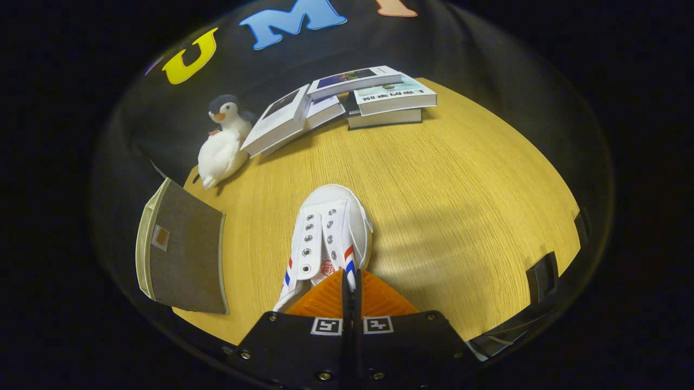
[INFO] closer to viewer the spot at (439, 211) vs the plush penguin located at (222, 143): The spot at (439, 211).
